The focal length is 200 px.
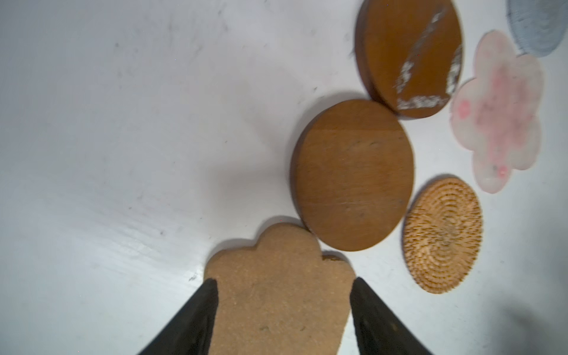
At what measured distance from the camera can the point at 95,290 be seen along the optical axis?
0.11 metres

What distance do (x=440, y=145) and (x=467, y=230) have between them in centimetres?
8.9

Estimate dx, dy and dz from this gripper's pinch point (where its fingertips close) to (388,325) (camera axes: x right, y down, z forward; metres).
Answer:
(0.036, -0.004, -0.028)

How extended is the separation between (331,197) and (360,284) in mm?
65

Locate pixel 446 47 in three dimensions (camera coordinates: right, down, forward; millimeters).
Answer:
(141, -100, 171)

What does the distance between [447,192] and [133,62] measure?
0.27 m

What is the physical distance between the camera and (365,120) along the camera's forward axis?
149mm

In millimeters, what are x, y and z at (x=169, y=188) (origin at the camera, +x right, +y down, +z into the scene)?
(-69, 9, 122)

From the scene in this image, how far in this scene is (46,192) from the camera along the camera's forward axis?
104 mm

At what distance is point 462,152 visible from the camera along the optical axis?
0.20 metres

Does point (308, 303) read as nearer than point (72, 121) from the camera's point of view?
No

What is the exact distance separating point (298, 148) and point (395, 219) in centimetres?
10.2

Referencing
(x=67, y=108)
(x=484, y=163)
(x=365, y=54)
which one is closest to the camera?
(x=67, y=108)

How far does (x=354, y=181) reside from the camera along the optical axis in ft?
0.49

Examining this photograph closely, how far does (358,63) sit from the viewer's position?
0.15 m

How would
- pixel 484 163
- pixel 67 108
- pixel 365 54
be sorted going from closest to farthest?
pixel 67 108, pixel 365 54, pixel 484 163

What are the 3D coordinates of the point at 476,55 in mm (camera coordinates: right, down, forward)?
(193, -110, 198)

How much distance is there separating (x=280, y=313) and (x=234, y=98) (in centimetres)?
14.6

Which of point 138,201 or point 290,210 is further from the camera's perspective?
point 290,210

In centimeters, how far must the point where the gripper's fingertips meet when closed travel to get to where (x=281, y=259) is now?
4.9

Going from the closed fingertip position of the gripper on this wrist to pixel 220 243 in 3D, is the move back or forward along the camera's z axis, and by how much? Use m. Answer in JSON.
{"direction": "forward", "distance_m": 0.040}

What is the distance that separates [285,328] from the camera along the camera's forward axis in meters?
0.15

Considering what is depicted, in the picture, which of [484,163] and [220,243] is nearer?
[220,243]

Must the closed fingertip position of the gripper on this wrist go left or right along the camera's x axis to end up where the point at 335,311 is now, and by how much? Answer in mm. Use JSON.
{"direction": "right", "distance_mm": 43}

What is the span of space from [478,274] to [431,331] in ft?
0.27

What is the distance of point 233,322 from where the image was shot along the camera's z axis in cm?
13.5

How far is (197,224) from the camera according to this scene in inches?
5.05
